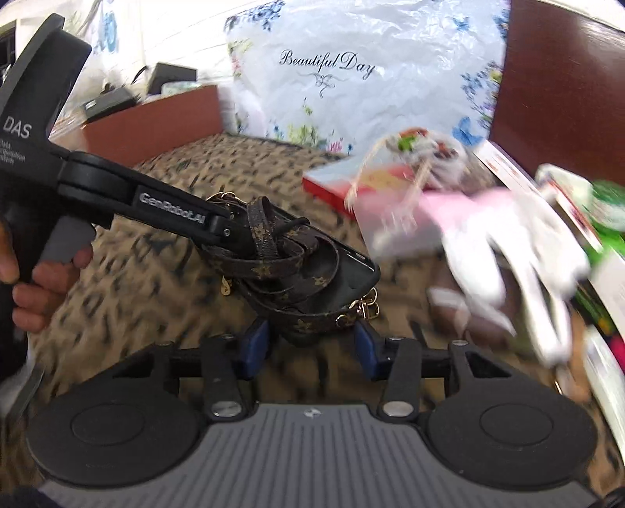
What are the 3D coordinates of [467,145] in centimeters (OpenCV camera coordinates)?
(16.3, -11.5, 26.1)

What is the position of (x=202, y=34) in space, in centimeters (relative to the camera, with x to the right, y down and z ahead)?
(-20.5, -41.1, 40.2)

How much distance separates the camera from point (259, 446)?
46mm

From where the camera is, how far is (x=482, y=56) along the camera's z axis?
0.656 feet

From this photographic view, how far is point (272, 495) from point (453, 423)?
1.51 inches

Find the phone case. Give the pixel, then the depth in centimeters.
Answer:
[312, 269], 16.0 centimeters

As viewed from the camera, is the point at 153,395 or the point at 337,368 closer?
the point at 153,395

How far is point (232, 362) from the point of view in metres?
0.080

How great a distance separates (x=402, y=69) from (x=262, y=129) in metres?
0.264

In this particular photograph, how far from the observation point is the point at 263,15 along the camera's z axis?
31.6 centimetres

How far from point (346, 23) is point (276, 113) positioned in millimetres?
186

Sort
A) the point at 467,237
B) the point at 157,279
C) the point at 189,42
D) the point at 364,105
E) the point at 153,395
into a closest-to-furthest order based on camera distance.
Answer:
1. the point at 153,395
2. the point at 467,237
3. the point at 157,279
4. the point at 364,105
5. the point at 189,42

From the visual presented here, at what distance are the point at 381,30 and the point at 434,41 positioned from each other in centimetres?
6.3

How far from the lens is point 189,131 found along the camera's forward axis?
49.6cm

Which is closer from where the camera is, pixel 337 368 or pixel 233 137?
pixel 337 368

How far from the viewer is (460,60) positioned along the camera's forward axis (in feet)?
0.709

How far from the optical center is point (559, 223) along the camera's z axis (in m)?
0.134

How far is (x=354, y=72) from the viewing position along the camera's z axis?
29.8cm
